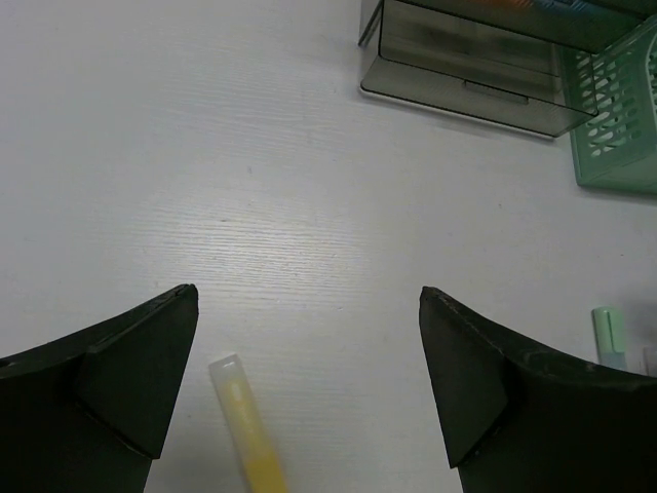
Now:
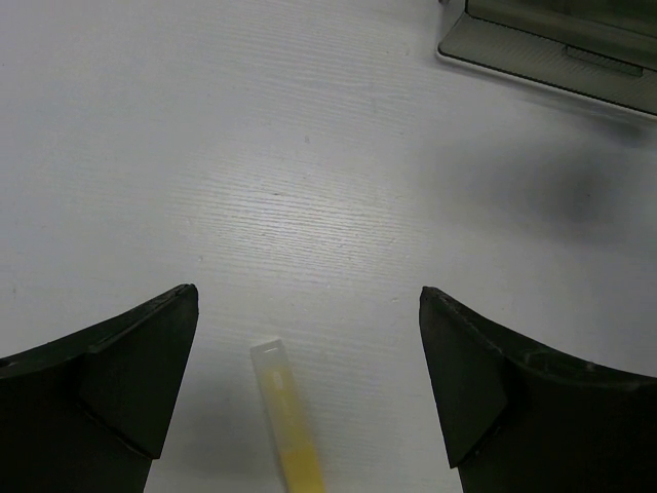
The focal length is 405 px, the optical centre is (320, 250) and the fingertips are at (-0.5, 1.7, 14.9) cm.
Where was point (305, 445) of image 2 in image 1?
[266, 451]
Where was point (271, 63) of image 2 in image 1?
[212, 103]
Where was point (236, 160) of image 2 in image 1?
[185, 192]
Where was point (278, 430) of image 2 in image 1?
[239, 439]
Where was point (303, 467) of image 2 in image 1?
[266, 473]
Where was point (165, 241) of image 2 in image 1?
[120, 270]
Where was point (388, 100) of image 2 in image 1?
[320, 131]
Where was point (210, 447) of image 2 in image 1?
[175, 463]
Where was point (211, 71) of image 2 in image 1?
[158, 112]
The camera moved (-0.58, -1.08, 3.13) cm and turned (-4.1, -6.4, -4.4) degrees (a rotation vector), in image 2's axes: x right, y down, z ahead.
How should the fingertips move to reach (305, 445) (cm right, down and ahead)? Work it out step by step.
Same point in image 1: (266, 451)
Lens distortion: small
Without the rotation = (266, 451) rotated by (4.1, 6.4, 4.4) degrees = (299, 411)
Shift in y = 411 − 445 = -34 px
Pixels from centre = 411 − 250 = 161 px
Depth = (focal length × move down − pixels from centre × move ahead) / shift = (405 × (-1.08) − 161 × 3.13) / (-34) = (-437.4 − 503.93) / (-34) = -941.33 / (-34) = 27.7 cm
Right of the camera = (x − centre x) × depth / focal length = (305 − 320) × 27.7 / 405 = -1.0 cm
Down from the camera = (y − centre y) × depth / focal length = (445 − 250) × 27.7 / 405 = 13.3 cm
Offset = (right, down, depth) − fingertips = (-1.0, 13.3, 27.7) − (-0.5, 1.7, 14.9) = (-0.5, 11.6, 12.8) cm
Would closing now pinch that exact spot? no
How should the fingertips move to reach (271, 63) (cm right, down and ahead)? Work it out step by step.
Same point in image 1: (212, 103)
Lens distortion: small
Without the rotation = (212, 103) rotated by (4.1, 6.4, 4.4) degrees = (269, 67)
Shift in y = 67 − 63 = 4 px, too small to triangulate
Depth by eye ≈ 32.6 cm
Right of the camera ≈ -4.0 cm
Down from the camera ≈ -15.2 cm
Offset = (right, down, depth) − fingertips = (-4.0, -15.2, 32.6) − (-0.5, 1.7, 14.9) = (-3.5, -16.9, 17.7) cm
Would closing now pinch that exact spot? no
